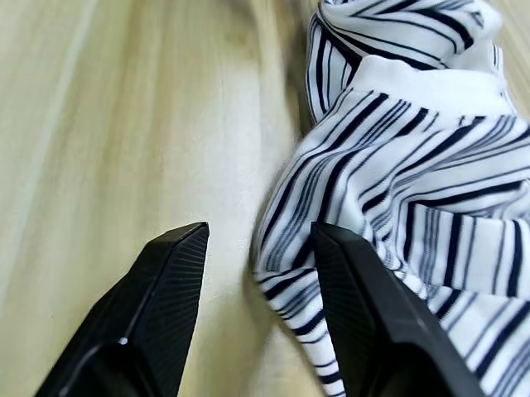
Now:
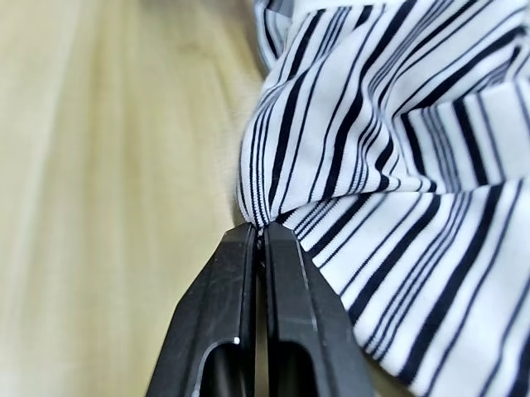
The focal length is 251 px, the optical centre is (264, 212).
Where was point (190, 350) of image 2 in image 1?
on the gripper
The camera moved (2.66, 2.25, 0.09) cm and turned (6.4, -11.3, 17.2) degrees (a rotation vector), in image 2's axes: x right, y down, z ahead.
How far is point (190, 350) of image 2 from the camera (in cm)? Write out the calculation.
In image 1: it moves with the camera, so can't triangulate
Estimated depth ≈ 5.3 cm
